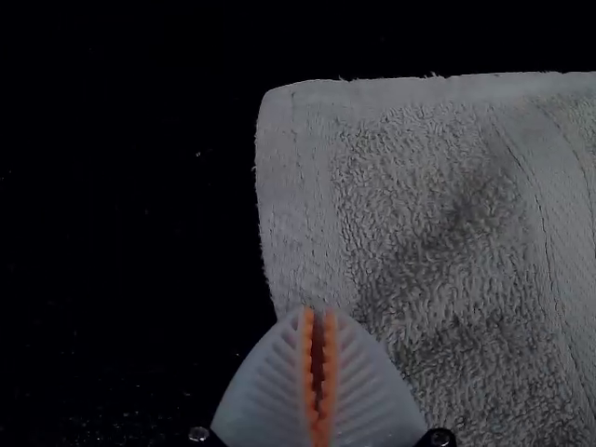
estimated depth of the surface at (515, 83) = 14 centimeters
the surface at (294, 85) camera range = 14 centimeters
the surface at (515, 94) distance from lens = 14 centimeters
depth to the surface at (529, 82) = 14 centimeters
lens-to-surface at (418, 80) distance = 14 centimeters
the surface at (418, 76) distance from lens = 14 centimeters
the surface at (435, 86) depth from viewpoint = 14 centimeters
